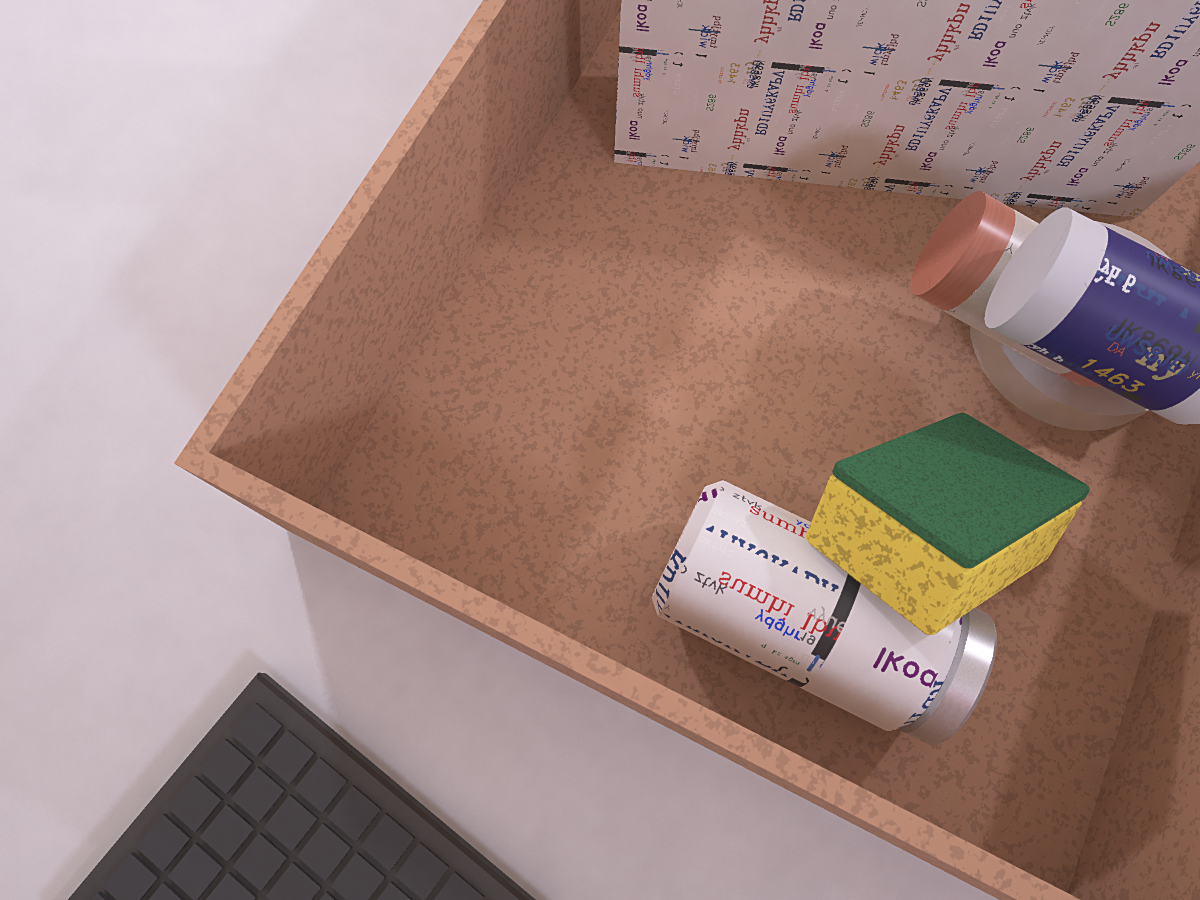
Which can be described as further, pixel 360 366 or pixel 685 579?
pixel 360 366

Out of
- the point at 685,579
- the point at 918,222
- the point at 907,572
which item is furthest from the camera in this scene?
the point at 918,222

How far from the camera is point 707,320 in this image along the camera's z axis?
45.5 centimetres

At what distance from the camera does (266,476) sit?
14.17 inches

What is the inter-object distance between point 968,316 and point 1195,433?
0.500 ft

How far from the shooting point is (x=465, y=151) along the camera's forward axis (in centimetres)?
39.9

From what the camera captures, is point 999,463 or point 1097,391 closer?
point 999,463

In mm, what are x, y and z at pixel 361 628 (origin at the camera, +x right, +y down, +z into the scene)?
(-113, 84, 411)

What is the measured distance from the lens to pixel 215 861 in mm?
367

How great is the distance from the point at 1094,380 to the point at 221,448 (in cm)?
33.9

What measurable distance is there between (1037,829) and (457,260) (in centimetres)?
38.3

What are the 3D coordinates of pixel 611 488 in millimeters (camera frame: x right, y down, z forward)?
(6, 19, 429)

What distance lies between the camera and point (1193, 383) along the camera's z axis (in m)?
0.33

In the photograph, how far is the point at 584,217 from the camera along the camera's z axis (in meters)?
0.47

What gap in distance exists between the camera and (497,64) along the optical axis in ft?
1.28

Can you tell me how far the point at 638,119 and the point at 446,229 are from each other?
0.12 metres

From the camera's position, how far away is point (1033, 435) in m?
0.44
